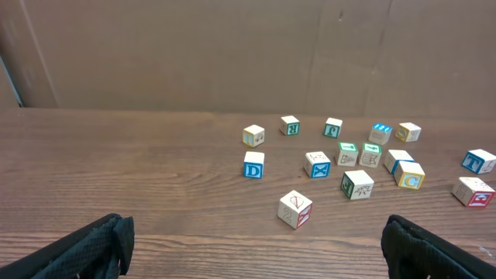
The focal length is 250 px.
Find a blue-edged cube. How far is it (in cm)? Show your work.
Position in the image: (253, 157)
Endpoints: (252, 177), (255, 152)
Apparent size = √((255 − 252)² + (177 − 152)²) = 25 px
True size ≈ 4.1 cm
Distance = focal length × true size / apparent size = 250 × 4.1 / 25 = 41.0 cm
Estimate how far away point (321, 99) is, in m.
0.622
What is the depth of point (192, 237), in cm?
29.9
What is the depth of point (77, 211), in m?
0.328
